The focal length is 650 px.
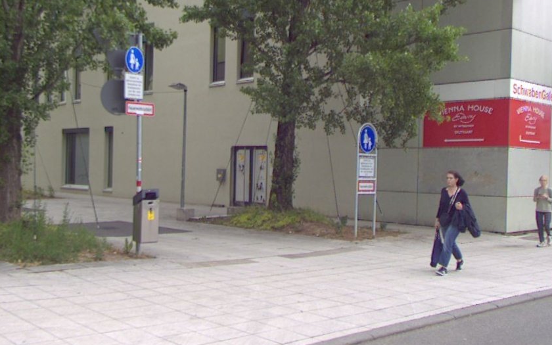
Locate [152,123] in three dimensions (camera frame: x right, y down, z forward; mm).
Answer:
(-5397, -2032, 28029)

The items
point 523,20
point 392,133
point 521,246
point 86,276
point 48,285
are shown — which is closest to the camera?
point 48,285

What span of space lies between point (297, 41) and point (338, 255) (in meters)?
5.08

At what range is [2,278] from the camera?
7.92 meters

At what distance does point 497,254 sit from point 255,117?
12.1 m

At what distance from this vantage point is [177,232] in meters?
15.5

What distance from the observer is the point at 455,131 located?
18.2m

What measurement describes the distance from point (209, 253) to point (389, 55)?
5733 millimetres

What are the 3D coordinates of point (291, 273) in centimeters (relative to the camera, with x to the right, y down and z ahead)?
(21, 145, 973)

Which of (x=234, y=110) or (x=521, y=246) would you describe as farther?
(x=234, y=110)

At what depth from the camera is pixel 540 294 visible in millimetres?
8910

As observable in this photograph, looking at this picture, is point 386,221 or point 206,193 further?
point 206,193

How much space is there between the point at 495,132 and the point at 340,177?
5.17 meters

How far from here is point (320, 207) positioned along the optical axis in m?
17.9

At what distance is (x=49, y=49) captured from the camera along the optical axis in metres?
11.9

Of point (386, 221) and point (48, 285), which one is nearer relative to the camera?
point (48, 285)

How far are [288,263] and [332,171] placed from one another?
10.4 metres

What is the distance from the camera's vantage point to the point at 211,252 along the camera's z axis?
1200cm

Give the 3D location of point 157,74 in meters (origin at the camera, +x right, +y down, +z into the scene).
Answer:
(-5.15, -4.05, 27.80)

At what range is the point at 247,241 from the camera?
45.8 ft

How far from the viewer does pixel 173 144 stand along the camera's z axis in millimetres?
26966

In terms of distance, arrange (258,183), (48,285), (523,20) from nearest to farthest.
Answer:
(48,285) < (523,20) < (258,183)

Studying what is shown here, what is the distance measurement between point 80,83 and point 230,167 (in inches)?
471
